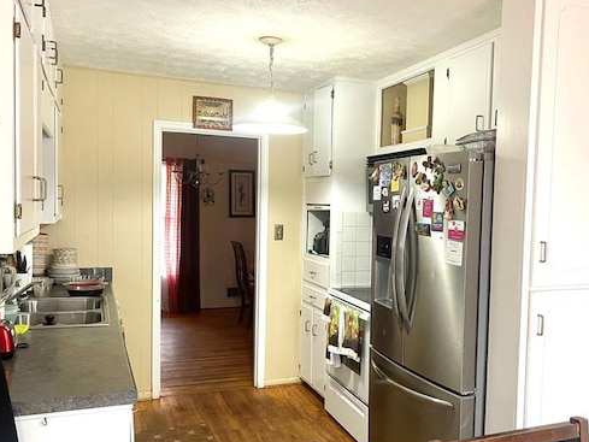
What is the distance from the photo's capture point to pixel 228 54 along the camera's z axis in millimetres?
3334

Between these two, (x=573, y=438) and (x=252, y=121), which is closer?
(x=573, y=438)

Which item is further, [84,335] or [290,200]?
[290,200]

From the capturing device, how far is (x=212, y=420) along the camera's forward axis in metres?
3.73

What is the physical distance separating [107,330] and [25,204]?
971 millimetres

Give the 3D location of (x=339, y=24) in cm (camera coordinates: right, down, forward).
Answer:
(22, -94, 271)

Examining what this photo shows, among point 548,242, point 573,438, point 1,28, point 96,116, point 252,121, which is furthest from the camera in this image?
point 96,116

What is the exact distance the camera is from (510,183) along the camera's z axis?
2.18m

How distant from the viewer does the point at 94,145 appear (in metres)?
3.95

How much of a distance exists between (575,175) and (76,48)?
2783 millimetres

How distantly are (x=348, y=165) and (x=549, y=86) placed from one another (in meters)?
1.92

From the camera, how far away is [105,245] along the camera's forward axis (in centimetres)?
400

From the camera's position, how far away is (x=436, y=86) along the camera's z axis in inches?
125

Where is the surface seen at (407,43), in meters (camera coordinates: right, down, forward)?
(0.61, -0.94, 3.00)

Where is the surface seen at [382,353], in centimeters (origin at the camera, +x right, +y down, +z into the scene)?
(46, 70, 291)

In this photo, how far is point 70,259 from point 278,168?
5.39 feet

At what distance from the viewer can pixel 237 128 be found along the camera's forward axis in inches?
123

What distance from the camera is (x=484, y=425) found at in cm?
232

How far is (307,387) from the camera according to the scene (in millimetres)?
4374

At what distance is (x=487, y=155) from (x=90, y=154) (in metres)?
2.76

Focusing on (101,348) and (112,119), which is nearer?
(101,348)

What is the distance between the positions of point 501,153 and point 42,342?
6.52 ft

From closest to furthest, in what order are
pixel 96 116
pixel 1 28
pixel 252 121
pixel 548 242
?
pixel 1 28
pixel 548 242
pixel 252 121
pixel 96 116
